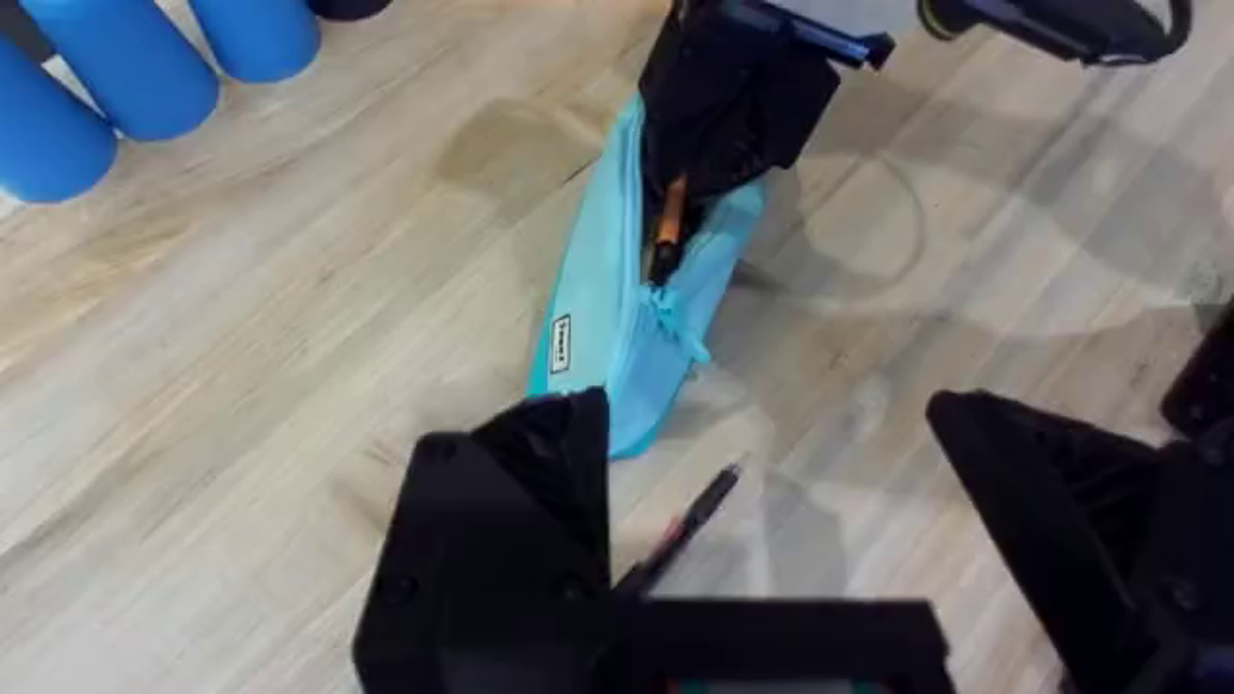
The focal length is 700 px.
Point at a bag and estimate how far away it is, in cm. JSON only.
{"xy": [623, 330], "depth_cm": 34.1}
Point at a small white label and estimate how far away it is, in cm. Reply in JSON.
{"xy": [560, 355], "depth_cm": 38.6}
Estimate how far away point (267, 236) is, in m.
0.450
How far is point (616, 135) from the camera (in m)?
0.377
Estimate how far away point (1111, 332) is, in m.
0.465
